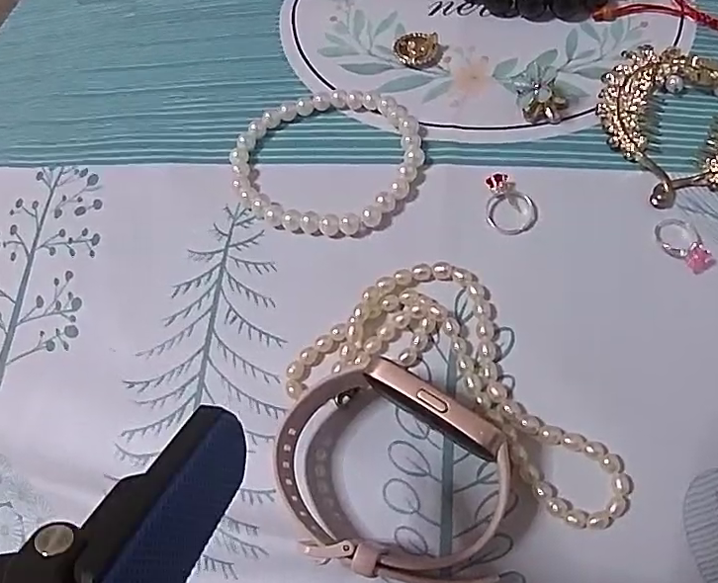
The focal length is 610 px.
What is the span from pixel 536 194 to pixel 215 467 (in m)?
0.152

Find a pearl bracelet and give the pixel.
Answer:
(329, 162)

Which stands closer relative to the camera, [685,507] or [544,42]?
[685,507]

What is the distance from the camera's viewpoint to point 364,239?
0.707ft

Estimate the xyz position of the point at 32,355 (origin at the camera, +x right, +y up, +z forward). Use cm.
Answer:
(-13.7, -2.9, 22.5)

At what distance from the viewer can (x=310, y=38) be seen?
271mm

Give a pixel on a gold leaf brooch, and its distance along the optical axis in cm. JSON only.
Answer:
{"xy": [687, 124], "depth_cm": 21.0}

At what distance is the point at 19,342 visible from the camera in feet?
0.751

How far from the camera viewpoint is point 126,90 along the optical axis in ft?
0.925

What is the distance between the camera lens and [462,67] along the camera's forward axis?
24.3 centimetres

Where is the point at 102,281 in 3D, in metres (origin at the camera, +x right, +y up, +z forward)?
(-0.105, 0.002, 0.232)

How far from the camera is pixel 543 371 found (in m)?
0.182

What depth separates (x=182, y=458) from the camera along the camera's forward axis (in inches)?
3.93

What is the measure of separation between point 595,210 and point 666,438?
84mm

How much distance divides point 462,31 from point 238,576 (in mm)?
236

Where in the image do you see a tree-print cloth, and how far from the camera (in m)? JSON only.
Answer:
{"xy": [19, 472], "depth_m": 0.204}

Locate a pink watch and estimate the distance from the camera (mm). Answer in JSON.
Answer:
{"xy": [386, 472], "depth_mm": 179}

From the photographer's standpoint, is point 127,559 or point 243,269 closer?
point 127,559

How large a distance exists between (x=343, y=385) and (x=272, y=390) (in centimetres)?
2.8

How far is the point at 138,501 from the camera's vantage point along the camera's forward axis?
0.290ft

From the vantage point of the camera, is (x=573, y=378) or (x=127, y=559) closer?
(x=127, y=559)

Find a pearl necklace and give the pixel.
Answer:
(454, 357)
